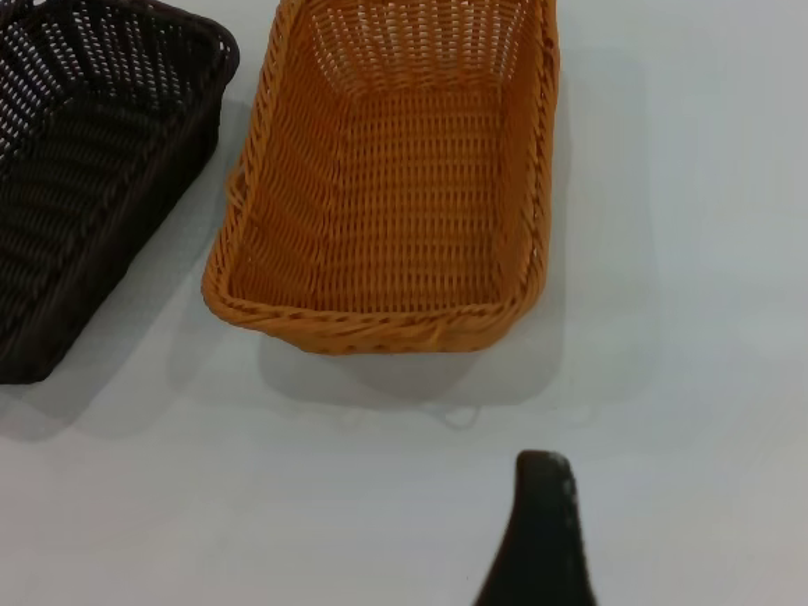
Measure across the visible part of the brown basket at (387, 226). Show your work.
True span ≈ 18.2 cm
Opposite edges: (244, 148), (549, 165)
Span in pixels = √((549 − 244)² + (165 − 148)²) = 305 px
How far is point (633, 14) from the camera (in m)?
0.64
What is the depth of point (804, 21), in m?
0.61
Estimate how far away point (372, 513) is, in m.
0.47
